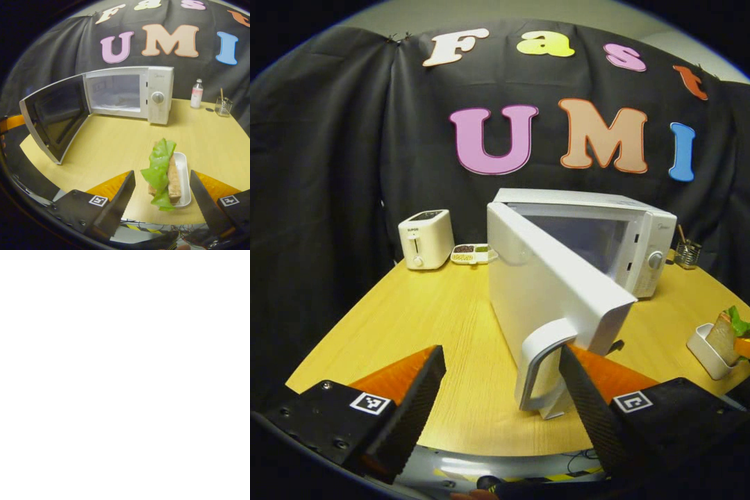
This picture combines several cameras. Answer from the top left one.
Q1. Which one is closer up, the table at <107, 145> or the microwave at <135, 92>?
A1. table

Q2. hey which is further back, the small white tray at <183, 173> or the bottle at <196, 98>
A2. bottle

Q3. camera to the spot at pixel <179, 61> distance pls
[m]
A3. 0.514

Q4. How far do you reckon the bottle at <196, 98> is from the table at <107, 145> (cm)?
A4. 51.1

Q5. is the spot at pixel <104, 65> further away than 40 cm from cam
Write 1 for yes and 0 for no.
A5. 1

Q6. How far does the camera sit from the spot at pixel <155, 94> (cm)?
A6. 35.9

